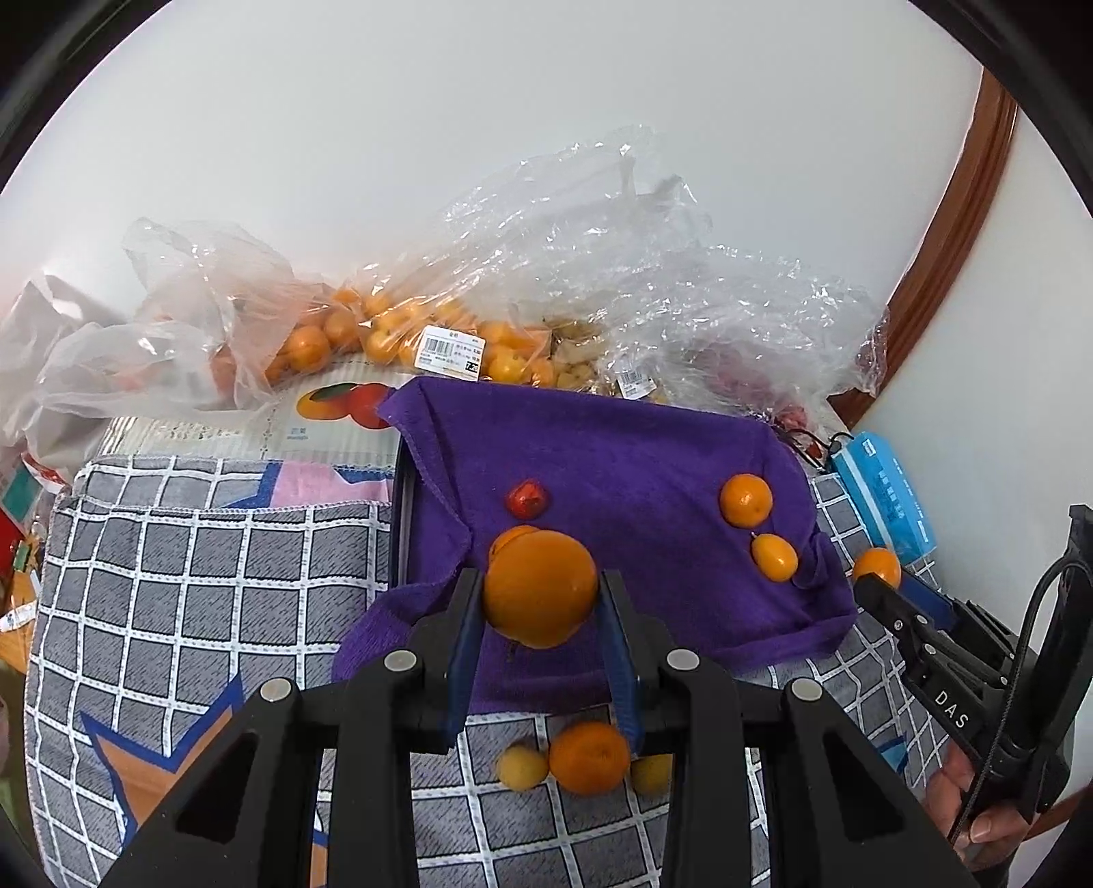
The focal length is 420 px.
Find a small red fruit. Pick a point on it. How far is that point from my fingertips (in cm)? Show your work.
Where the fingertips would meet: pixel (539, 584), depth: about 13.1 cm
Small red fruit: pixel (529, 497), depth: about 25.4 cm
Ahead = object depth - fingertip depth = 25.4 - 13.1 = 12.3 cm
Right of the fingertips: about -0.6 cm
Down from the fingertips: about -2.1 cm
Total distance = sqrt(ahead^2 + right^2 + down^2) = sqrt(12.3^2 + (-0.6)^2 + (-2.1)^2) = 12.5 cm
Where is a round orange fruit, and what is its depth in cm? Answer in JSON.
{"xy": [589, 753], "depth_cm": 16.4}
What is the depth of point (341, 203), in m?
0.28
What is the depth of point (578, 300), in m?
0.34
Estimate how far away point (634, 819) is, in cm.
16.4
